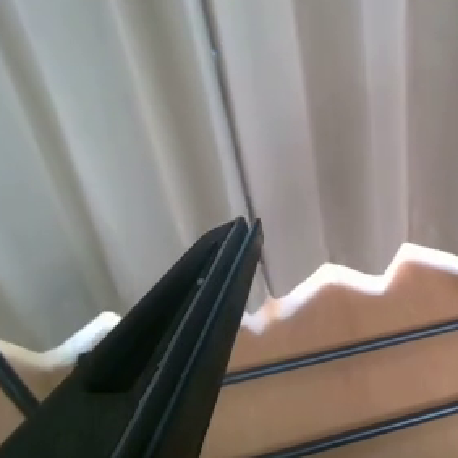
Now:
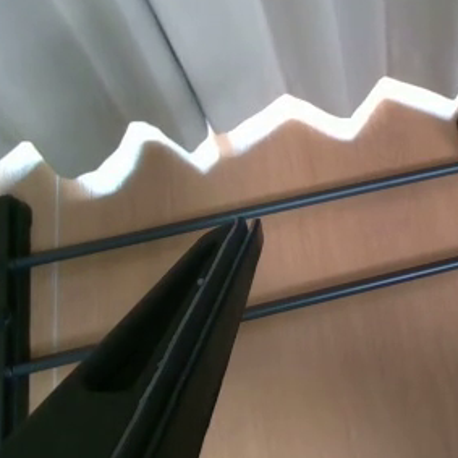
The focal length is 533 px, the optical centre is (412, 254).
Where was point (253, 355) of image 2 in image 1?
out of view
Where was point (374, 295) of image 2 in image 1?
[415, 431]
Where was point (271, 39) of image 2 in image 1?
[323, 221]
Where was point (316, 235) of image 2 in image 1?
[358, 381]
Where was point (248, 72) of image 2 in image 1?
[303, 247]
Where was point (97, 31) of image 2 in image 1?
[195, 215]
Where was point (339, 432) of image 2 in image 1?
out of view
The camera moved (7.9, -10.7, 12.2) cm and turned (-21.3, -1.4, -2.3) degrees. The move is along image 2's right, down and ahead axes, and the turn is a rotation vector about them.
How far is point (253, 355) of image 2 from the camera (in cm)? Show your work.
Same point in image 1: out of view, so can't triangulate
Estimated depth: about 76.2 cm
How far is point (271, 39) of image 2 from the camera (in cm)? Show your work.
Same point in image 1: (323, 221)
Lens distortion: small
With the camera's turn undone = (323, 221) rotated by (21.3, 1.4, 2.3) degrees = (334, 4)
Parallax in x = 334 - 271 = 63 px
Pixels from centre = 334 - 412 = -78 px
Depth = (focal length * move right - pixels from centre * move ahead) / parallax = (533 * 7.9 - (-78) * 12.2) / 63 = (4210.7 - (-951.6)) / 63 = 5162.3 / 63 = 81.9 cm
